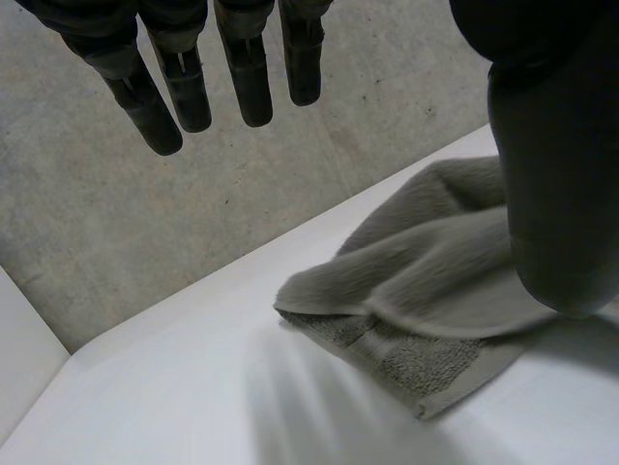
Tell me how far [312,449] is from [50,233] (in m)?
0.591

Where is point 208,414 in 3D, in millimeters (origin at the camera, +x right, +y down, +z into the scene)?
(-78, 136, 288)

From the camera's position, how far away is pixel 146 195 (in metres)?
0.632

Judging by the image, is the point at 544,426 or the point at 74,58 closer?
the point at 544,426

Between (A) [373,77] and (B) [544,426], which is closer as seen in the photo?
(B) [544,426]

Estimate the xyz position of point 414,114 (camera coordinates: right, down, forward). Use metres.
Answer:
(0.197, -0.229, 0.718)

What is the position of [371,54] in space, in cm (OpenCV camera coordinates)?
(11.0, -32.5, 67.8)

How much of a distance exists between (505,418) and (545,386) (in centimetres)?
2.7

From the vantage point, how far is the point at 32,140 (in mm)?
579

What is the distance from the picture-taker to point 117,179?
0.617 metres

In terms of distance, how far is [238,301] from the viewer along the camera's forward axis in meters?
0.483

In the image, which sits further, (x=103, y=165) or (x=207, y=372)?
(x=103, y=165)

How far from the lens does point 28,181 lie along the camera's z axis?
1.931 feet

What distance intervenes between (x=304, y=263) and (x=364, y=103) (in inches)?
13.79

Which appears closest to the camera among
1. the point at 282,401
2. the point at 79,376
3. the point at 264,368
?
the point at 282,401

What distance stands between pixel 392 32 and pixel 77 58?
522mm

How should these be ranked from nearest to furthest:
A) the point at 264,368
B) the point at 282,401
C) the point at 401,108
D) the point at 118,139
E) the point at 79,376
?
the point at 282,401
the point at 264,368
the point at 79,376
the point at 118,139
the point at 401,108

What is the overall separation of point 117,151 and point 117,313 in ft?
0.903

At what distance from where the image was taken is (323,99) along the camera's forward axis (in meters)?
0.672

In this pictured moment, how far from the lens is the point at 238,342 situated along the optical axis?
379 millimetres

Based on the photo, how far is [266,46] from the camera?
634 mm

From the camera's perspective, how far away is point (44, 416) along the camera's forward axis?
1.444 feet

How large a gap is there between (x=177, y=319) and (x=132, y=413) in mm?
198
